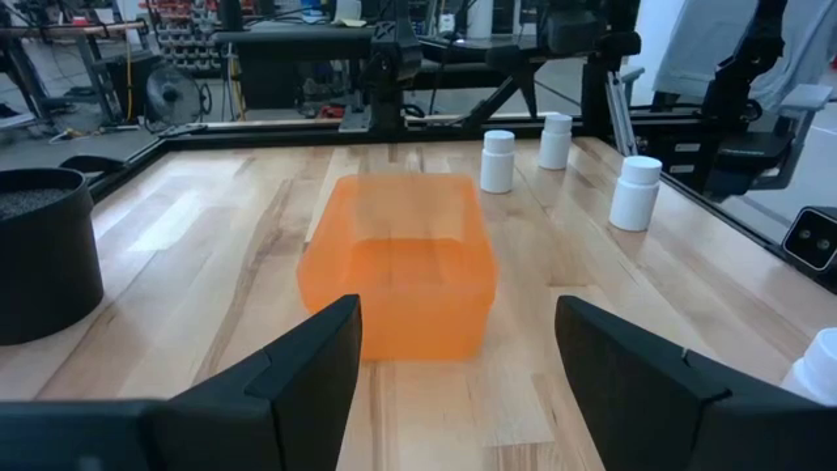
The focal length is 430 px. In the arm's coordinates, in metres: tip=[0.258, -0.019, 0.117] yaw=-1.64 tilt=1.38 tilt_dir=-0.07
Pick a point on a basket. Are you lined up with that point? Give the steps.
Basket: pixel (457, 332)
Where the gripper would land if lowered straight down: below the picture
Offset right in the picture ≈ 0.011 m
Offset up in the picture ≈ 0.126 m
Picture right, in the arm's axes = (cos(yaw), sin(yaw)) = (cos(-1.64), sin(-1.64)) = (-0.069, -0.998)
Picture up, in the arm's axes = (-sin(yaw), cos(yaw)) = (0.998, -0.069)
Move = offset right * picture right + offset up * picture up = 0.011 * (-0.069, -0.998) + 0.126 * (0.998, -0.069) = (0.125, -0.020) m
Goal = tip + move = (0.258, -0.019) + (0.125, -0.020) = (0.383, -0.039) m
Length of the move = sqrt(0.125^2 + (-0.020)^2) = 0.127 m
Lined up (within 0.02 m)? 0.127 >= 0.02, so no
